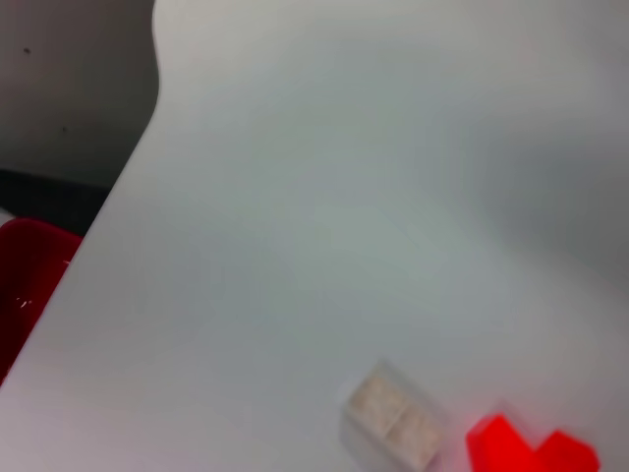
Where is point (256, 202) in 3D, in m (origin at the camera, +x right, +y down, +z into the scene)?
(-0.024, -0.014, 0.223)

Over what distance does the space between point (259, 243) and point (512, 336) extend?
97mm

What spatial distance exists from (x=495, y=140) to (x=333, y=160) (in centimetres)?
6.8

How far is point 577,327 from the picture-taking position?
217 mm

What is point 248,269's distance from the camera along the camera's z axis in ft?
0.698

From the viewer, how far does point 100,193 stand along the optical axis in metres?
0.963

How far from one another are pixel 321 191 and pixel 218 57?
7.2cm

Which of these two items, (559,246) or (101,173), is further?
(101,173)

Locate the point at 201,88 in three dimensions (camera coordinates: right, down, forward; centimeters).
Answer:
(-4.7, -6.0, 23.9)

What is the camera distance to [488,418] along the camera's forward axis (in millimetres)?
202

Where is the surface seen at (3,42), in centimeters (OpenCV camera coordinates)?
(-35.5, -22.0, 67.1)

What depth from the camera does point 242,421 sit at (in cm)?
19.4

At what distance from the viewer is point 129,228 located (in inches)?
8.42

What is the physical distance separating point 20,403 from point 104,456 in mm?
32

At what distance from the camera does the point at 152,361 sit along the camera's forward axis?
7.79 inches

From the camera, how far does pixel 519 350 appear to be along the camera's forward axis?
212 millimetres

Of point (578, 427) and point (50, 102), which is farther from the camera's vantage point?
point (50, 102)

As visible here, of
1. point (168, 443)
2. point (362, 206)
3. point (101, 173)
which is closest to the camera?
point (168, 443)

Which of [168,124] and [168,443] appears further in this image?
[168,124]

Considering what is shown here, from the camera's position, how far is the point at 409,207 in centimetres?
22.8

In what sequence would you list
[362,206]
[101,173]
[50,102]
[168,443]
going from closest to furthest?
[168,443], [362,206], [50,102], [101,173]

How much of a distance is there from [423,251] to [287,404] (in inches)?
2.94
